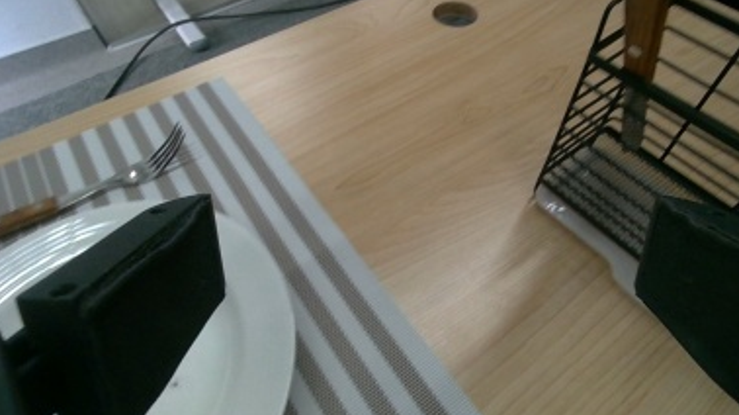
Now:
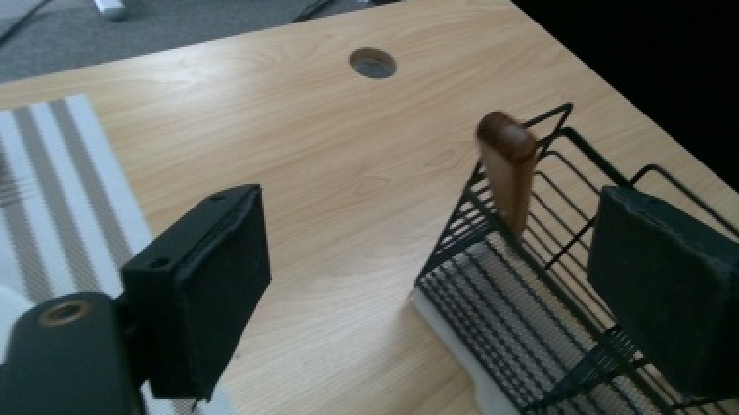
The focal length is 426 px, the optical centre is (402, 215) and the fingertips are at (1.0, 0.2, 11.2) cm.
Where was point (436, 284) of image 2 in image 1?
[558, 182]
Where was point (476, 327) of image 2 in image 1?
[606, 212]
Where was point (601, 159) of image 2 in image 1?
[724, 19]
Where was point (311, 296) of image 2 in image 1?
[441, 209]
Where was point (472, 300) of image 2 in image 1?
[597, 189]
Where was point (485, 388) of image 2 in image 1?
[623, 266]
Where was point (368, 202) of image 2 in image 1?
[477, 128]
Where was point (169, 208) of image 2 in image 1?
[305, 153]
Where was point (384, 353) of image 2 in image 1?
[517, 248]
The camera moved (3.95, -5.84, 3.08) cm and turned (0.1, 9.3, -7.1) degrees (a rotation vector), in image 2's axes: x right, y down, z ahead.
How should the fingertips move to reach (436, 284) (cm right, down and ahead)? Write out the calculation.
In image 1: (558, 182)
Lens distortion: small
Corrected for the turn = (558, 182) rotated by (-0.1, -9.3, 7.1) degrees = (486, 199)
Shift in y = 199 - 284 = -85 px
Pixels from centre = 199 - 215 = -16 px
Depth = (focal length · move down - pixels from centre · move ahead) / shift = (426 · (-5.84) - (-16) · 3.08) / (-85) = (-2487.84 - (-49.28)) / (-85) = -2438.56 / (-85) = 28.7 cm
Right of the camera = (x - centre x) · depth / focal length = (436 - 402) · 28.7 / 426 = 2.3 cm
Down from the camera = (y - centre y) · depth / focal length = (284 - 215) · 28.7 / 426 = 4.6 cm
Offset = (right, down, depth) - fingertips = (2.3, 4.6, 28.7) - (1.0, 0.2, 11.2) = (1.3, 4.4, 17.5) cm
Between the fingers? no
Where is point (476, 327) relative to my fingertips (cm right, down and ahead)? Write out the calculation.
In image 1: (606, 212)
Lens distortion: small
Corrected for the turn = (606, 212) rotated by (-0.1, -9.3, 7.1) degrees = (526, 233)
Shift in y = 233 - 327 = -94 px
Pixels from centre = 233 - 215 = 18 px
Depth = (focal length · move down - pixels from centre · move ahead) / shift = (426 · (-5.84) - 18 · 3.08) / (-94) = (-2487.84 - 55.44) / (-94) = -2543.28 / (-94) = 27.1 cm
Right of the camera = (x - centre x) · depth / focal length = (476 - 402) · 27.1 / 426 = 4.7 cm
Down from the camera = (y - centre y) · depth / focal length = (327 - 215) · 27.1 / 426 = 7.1 cm
Offset = (right, down, depth) - fingertips = (4.7, 7.1, 27.1) - (1.0, 0.2, 11.2) = (3.7, 6.9, 15.9) cm
Between the fingers? no
